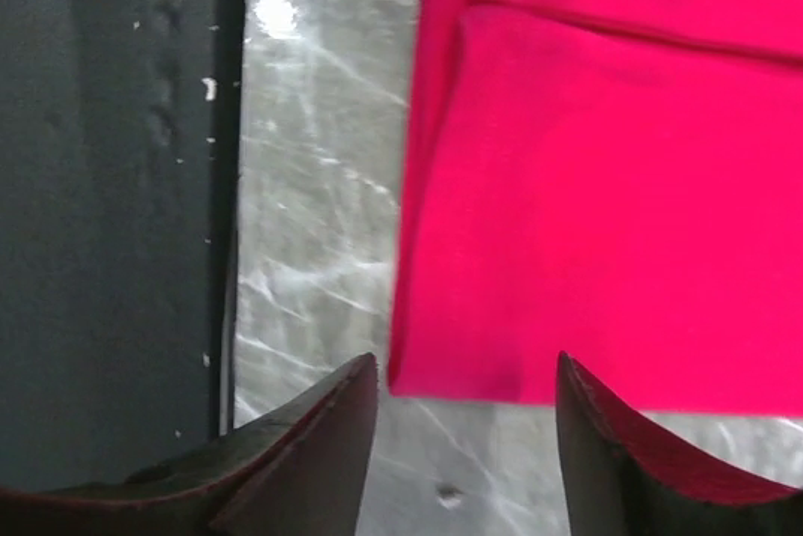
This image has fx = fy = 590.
The distance from the camera to the red cloth @ (679,153) is 18.1 centimeters.
In this image, the red cloth @ (679,153) sits on the gripper's right.
